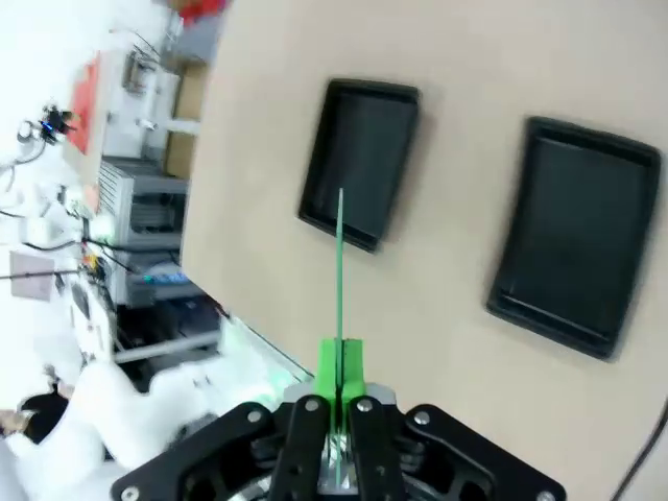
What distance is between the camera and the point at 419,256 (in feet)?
1.352

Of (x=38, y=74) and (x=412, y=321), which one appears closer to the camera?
(x=412, y=321)

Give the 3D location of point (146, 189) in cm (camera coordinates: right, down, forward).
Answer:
(-85.5, -32.5, 153.8)

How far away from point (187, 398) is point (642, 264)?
0.749 metres

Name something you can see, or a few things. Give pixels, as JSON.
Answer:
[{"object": "board", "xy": [339, 261]}]

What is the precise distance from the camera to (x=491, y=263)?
0.358 metres

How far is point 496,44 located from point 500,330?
306 millimetres

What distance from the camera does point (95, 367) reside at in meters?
0.626

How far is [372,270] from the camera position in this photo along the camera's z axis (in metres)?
0.454

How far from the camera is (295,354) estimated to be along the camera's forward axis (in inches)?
21.70

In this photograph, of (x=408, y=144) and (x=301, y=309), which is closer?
(x=408, y=144)

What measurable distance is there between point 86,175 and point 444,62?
161.0 cm

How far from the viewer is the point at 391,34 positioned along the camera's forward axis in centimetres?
40.8

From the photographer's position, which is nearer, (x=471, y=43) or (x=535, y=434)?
(x=535, y=434)

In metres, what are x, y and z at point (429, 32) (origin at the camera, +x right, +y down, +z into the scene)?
(0.114, -0.271, 0.377)

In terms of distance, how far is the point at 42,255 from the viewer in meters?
1.951

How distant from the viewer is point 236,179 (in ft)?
2.039

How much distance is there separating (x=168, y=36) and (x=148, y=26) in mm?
204
